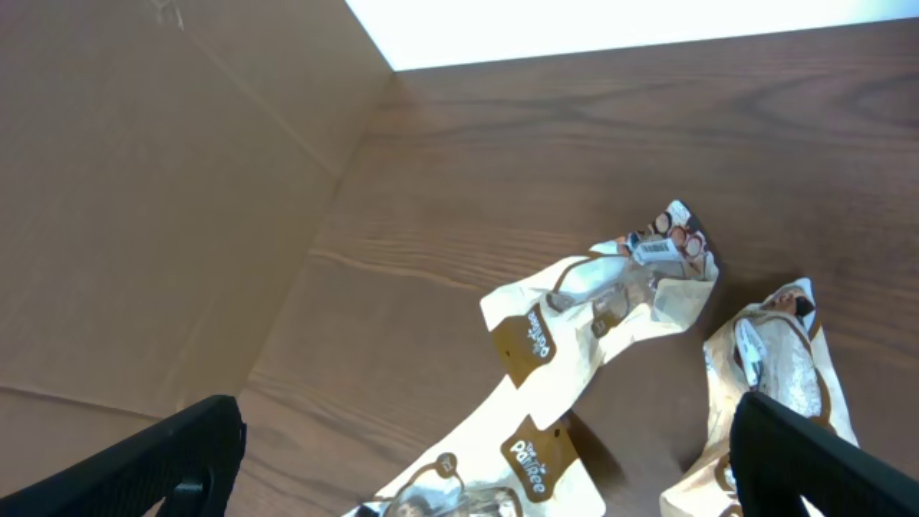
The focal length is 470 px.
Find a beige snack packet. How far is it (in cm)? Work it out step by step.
Pixel: (621, 295)
Edges: (505, 366), (714, 261)
Size in the image = √((714 − 505)² + (366 − 261)²) = 234 px
Real size ≈ 20.7 cm
Depth = focal length × real size / size in the image = 470 × 20.7 / 234 = 41.6 cm
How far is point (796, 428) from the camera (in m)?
0.07
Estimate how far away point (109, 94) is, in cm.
46.0
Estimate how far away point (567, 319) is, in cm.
40.9
